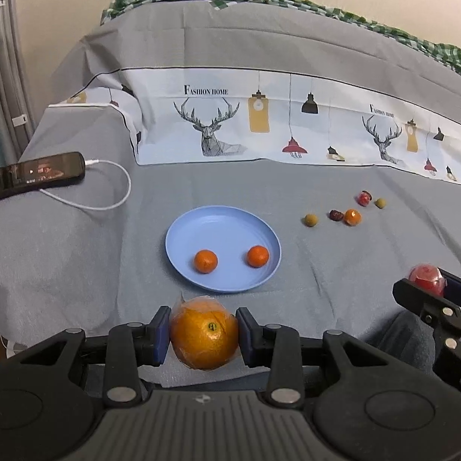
Suppose a sound pulse were emitted from the camera. Which would it hit later, the large orange at <204, 333> or the black phone?
Options: the black phone | the large orange

the black phone

Shifting my gaze from the large orange at <204, 333> to the black phone in this shot, do my eyes move left or right?
Options: left | right

left

First claim: the black phone is closer to the camera than the large orange at <204, 333>. Second claim: the large orange at <204, 333> is closer to the camera than the black phone. Which should be rejected, the first claim or the second claim?
Options: the second claim | the first claim

the first claim

Does nudging the large orange at <204, 333> on its left side, as the camera sees it, move it farther or closer, relative to the black phone?
Options: farther | closer

farther

If this photo were flipped upside down, would the large orange at <204, 333> appear above the black phone?
Options: yes | no

yes

